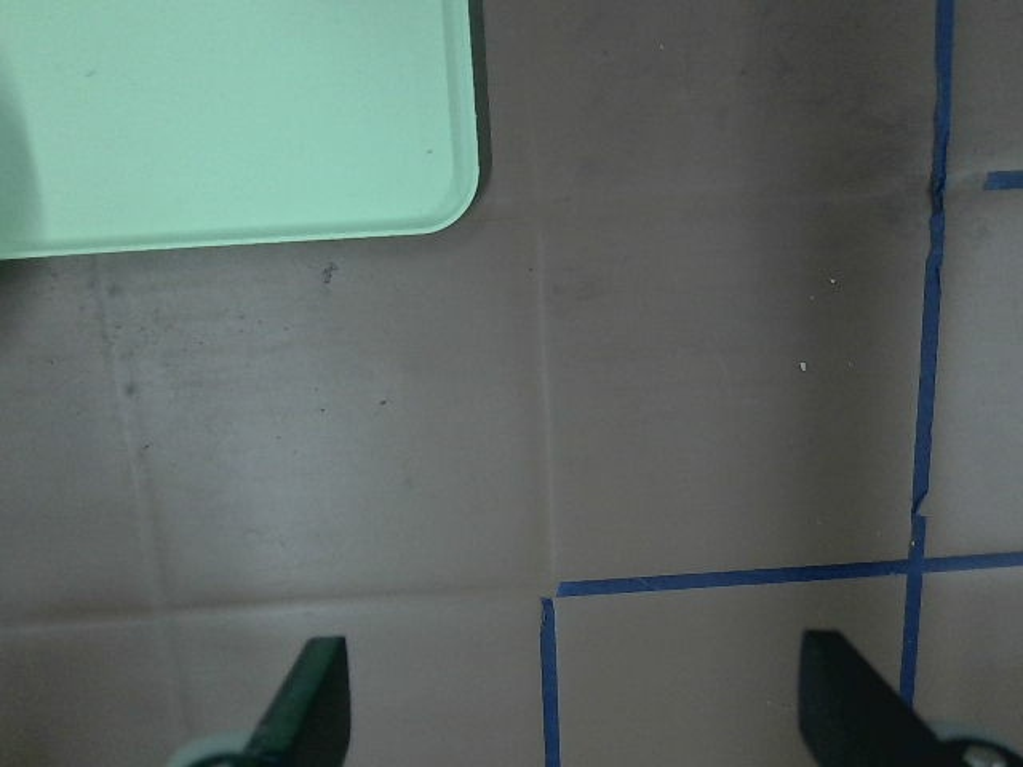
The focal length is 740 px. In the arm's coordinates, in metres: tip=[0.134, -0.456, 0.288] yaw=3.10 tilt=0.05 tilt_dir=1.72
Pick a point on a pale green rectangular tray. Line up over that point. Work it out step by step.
Pale green rectangular tray: at (168, 123)
Going straight down, the gripper lands at: (531, 410)
Error right in the picture ≈ -0.198 m
Error up in the picture ≈ 0.169 m
Picture right, in the arm's axes = (cos(yaw), sin(yaw)) = (cos(3.10), sin(3.10)) = (-0.999, 0.042)
Picture up, in the arm's axes = (-sin(yaw), cos(yaw)) = (-0.042, -0.999)
Move = error right · picture right + error up · picture up = -0.198 · (-0.999, 0.042) + 0.169 · (-0.042, -0.999) = (0.191, -0.177) m
Goal = tip + move = (0.134, -0.456) + (0.191, -0.177) = (0.325, -0.633) m
Distance to move = √(0.191² + (-0.177)²) = 0.260 m
Lined up before the move (within 0.02 m)? 0.260 ≥ 0.02, so no
